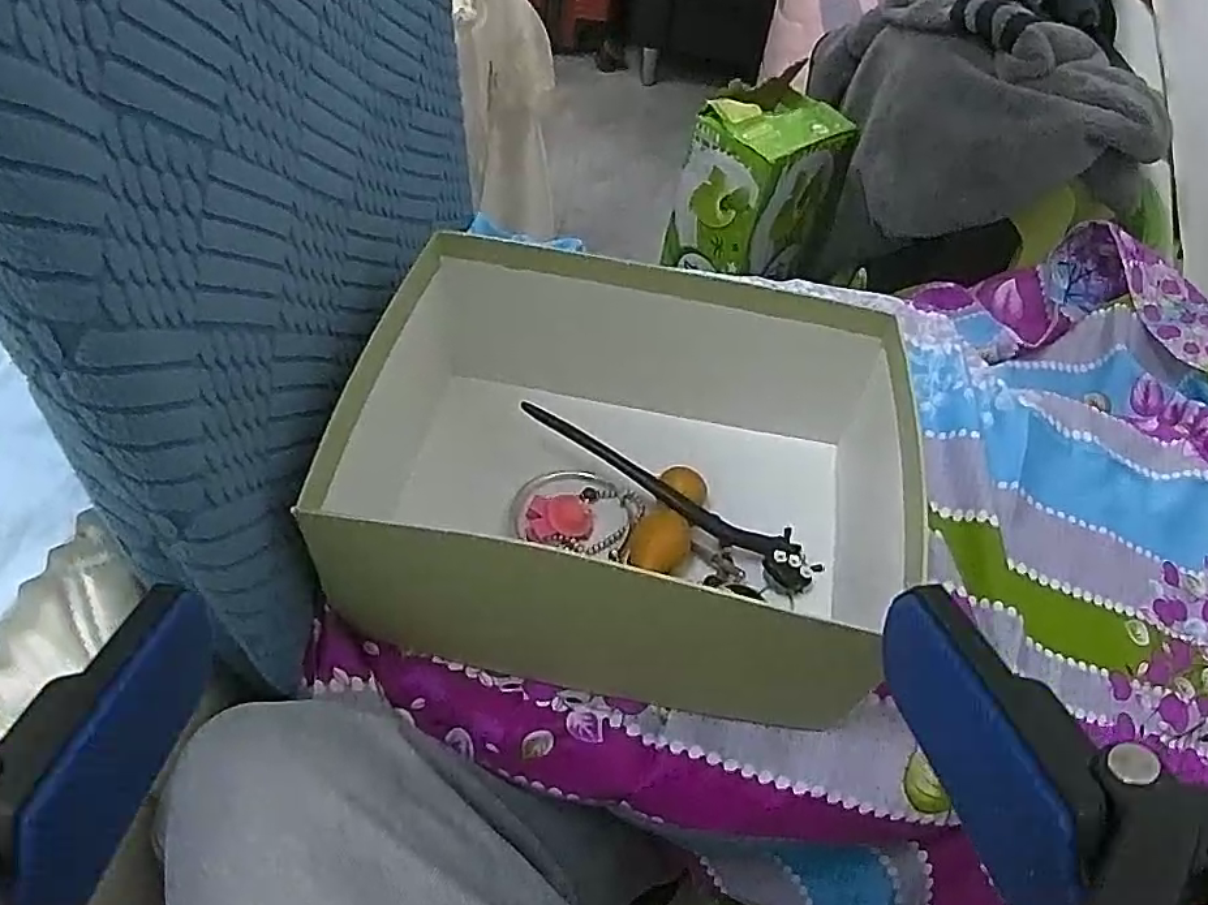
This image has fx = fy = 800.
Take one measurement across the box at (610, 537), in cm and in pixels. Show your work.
True size ≈ 20.6 cm
Edge pixels: (582, 689), (661, 268)
Apparent size = √((661 − 582)² + (689 − 268)²) = 428 px
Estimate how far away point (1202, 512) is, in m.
0.414
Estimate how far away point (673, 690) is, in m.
0.330
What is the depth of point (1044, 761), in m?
0.065
